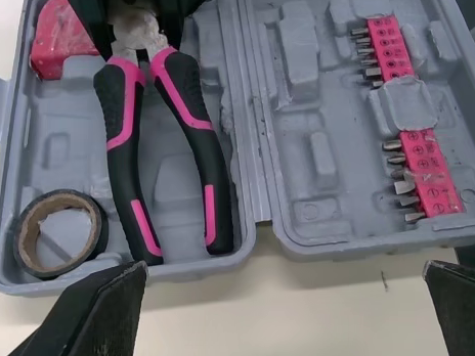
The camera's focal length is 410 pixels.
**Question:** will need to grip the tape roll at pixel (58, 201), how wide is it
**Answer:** 0.044 meters

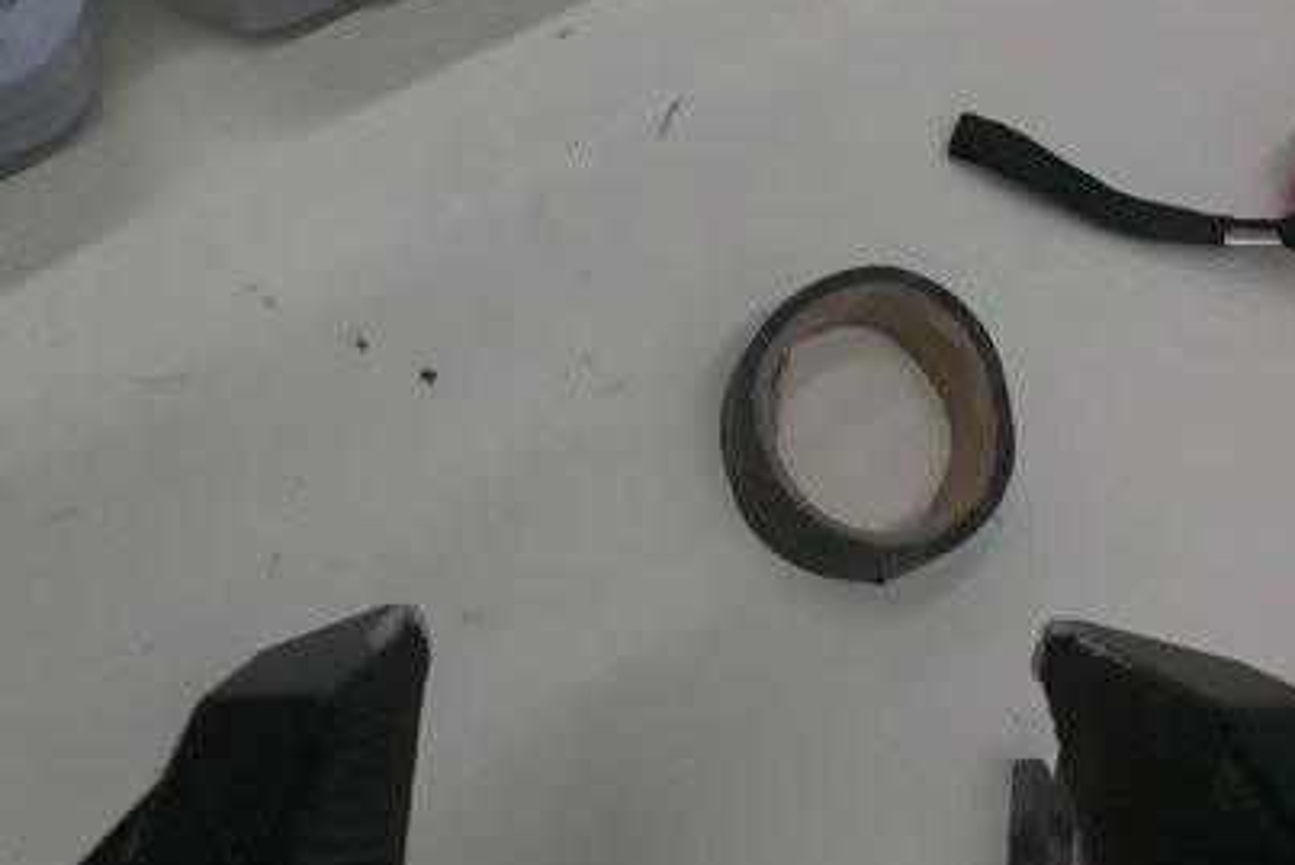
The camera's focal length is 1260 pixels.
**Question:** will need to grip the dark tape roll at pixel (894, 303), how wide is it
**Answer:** 0.042 meters

